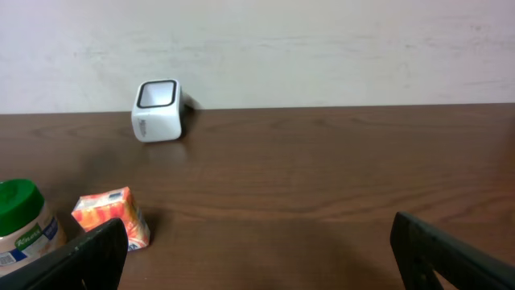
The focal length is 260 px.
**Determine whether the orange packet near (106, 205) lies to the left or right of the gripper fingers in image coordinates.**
Left.

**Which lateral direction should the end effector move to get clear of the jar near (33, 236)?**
Right.

